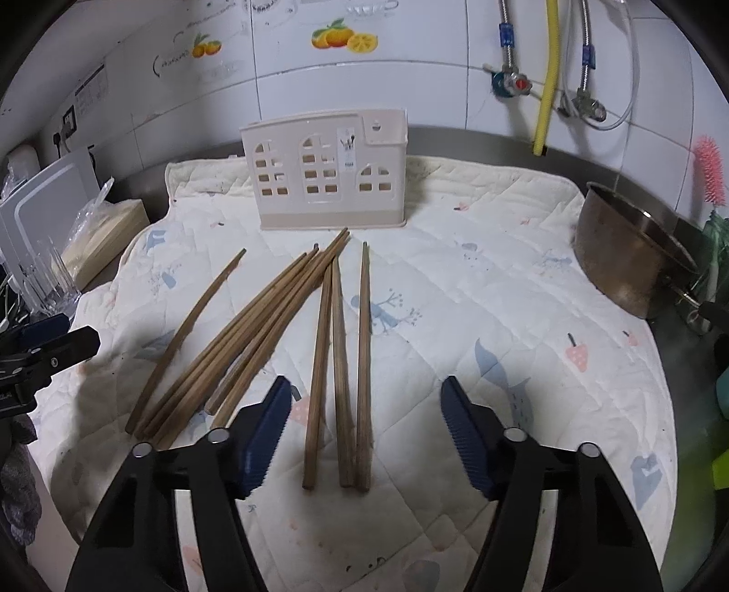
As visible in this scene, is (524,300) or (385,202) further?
(385,202)

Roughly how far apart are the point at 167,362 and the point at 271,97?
416mm

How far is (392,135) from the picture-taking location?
29.8cm

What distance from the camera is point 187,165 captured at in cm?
38.2

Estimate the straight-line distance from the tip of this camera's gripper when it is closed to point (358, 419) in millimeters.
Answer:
43

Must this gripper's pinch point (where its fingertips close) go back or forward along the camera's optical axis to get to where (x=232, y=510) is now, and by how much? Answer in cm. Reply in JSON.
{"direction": "back", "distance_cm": 8.2}

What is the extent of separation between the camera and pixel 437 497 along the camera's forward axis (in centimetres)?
12.2

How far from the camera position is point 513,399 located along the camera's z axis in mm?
161

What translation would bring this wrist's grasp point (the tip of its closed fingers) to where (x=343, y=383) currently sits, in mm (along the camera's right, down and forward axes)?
(-14, 11, 49)

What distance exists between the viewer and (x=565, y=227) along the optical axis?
1.108 feet

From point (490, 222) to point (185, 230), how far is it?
1.505 feet

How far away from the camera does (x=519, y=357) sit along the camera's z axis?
18.4 cm

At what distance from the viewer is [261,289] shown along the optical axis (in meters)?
0.26

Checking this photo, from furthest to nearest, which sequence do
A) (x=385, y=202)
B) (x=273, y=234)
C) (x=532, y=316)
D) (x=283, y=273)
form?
1. (x=273, y=234)
2. (x=385, y=202)
3. (x=283, y=273)
4. (x=532, y=316)

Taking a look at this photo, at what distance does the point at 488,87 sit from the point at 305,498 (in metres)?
0.51

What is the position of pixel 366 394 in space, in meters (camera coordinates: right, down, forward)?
(0.002, 0.054, 0.173)

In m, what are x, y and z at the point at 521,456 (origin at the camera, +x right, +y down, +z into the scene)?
(0.044, 0.041, 0.062)

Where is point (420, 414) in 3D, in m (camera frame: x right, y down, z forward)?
(0.035, 0.064, 0.161)

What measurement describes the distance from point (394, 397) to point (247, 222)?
0.34 meters

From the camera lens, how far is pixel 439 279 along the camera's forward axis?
10.09 inches

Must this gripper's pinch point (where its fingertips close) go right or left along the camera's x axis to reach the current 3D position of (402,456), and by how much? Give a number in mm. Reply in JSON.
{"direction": "right", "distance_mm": 20}

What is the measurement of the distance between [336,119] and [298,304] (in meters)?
0.19

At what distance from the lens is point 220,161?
1.247 feet

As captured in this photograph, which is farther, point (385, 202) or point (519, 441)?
point (385, 202)

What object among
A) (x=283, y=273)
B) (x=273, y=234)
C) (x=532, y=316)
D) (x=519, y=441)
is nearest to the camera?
(x=519, y=441)

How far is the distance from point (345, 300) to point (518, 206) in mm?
315
